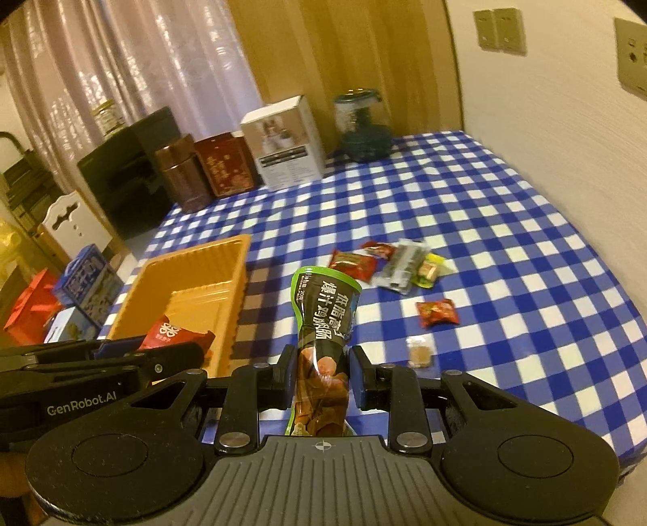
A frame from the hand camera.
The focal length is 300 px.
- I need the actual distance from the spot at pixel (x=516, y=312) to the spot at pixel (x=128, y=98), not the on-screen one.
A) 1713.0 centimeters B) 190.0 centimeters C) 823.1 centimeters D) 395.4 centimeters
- B
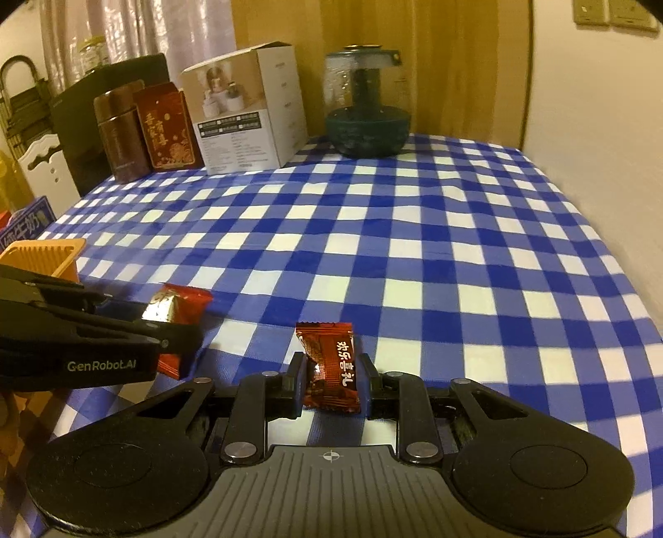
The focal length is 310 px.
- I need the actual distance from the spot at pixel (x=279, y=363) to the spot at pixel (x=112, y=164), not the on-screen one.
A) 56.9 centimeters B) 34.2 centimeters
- A
